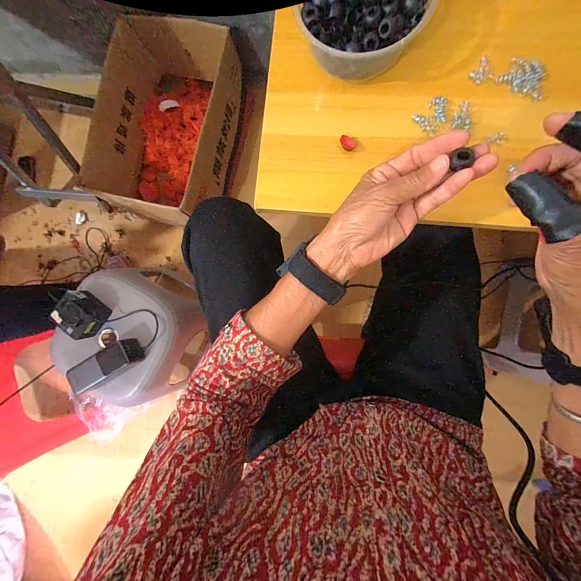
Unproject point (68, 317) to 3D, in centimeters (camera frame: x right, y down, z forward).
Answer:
(-44.4, 5.5, 51.0)

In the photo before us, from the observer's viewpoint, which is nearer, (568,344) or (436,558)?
(436,558)

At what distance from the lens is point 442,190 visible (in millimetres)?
217

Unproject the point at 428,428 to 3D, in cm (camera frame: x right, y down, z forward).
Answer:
(17.3, 17.3, 32.0)

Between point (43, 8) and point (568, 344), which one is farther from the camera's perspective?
point (43, 8)

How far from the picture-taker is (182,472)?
0.213 metres

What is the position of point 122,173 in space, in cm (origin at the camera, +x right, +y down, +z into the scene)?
(-52.6, -36.8, 80.0)

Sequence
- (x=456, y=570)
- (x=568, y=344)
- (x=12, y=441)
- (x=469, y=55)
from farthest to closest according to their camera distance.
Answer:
(x=12, y=441) > (x=469, y=55) > (x=568, y=344) > (x=456, y=570)

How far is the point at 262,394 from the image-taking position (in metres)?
0.330

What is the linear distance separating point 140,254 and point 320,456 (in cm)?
86.4

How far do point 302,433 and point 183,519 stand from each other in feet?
0.532

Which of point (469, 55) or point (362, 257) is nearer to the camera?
point (362, 257)

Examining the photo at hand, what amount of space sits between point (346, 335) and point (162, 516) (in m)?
0.656

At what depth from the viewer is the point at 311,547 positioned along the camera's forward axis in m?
0.181

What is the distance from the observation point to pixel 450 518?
0.216 metres

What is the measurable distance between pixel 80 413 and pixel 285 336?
2.967 ft

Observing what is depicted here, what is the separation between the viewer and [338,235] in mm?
235

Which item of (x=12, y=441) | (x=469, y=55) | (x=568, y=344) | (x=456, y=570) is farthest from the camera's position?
(x=12, y=441)

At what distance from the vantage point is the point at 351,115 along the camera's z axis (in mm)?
316

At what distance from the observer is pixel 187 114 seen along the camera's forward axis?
31.53 inches

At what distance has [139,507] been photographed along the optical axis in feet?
0.637

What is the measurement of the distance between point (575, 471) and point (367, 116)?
0.432m

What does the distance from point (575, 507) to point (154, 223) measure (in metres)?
1.025
